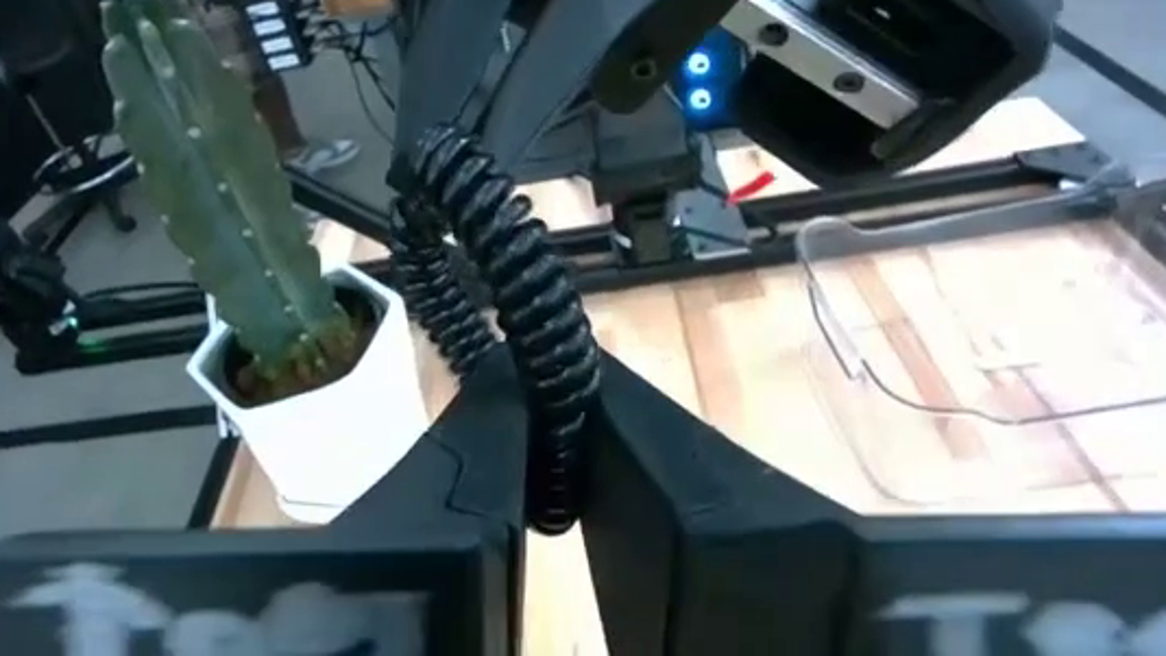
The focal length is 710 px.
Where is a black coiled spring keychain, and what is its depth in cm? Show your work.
Location: (463, 201)
Edges: (412, 153), (583, 457)
Size in pixels = √((583 − 412)² + (457 − 153)²) = 349 px
Real size ≈ 4.4 cm
Depth = focal length × real size / size in pixels = 710 × 4.4 / 349 = 9.0 cm
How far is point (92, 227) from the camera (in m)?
2.810
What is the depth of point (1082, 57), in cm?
220.5
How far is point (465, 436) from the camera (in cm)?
7.4
